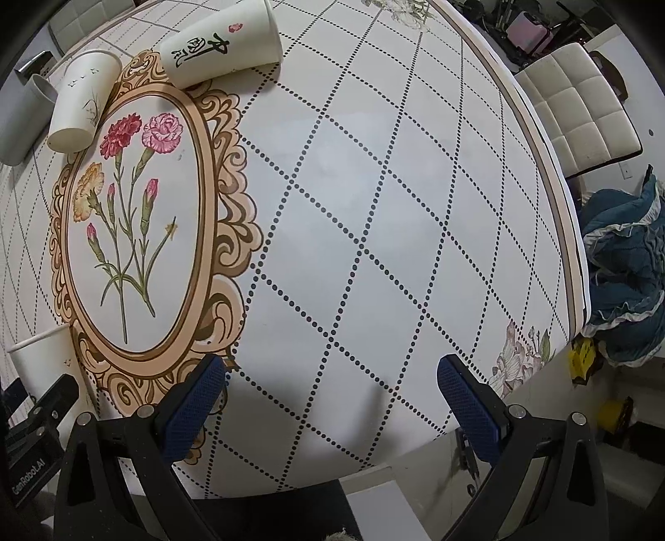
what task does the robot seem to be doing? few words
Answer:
Probably picking up or sorting cups
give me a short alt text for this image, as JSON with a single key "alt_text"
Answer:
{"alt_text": "Wrist camera view of an open black gripper over a white table with a dotted diamond pattern, a printed carnation design and several cups"}
What distance separates the round table @ (374, 207) from the camera (millimeters)? Spell it out.
Answer:
One hundred seventy-six millimetres
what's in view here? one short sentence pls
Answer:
Several cups on a patterned table with a flower print, a black gripper with blue pads, tufted cream seats and a bundle of blue fabric.
Calculate the distance from pixel (317, 328) to pixel (487, 258). I need it in millimeters. Spell it out.
Answer:
One hundred fifty-six millimetres
Which one is more distant from the lens: pixel (487, 258) or pixel (249, 170)?
Answer:
Pixel (487, 258)
Which is more close to camera, pixel (317, 328) or pixel (499, 279)?
Answer:
Pixel (317, 328)
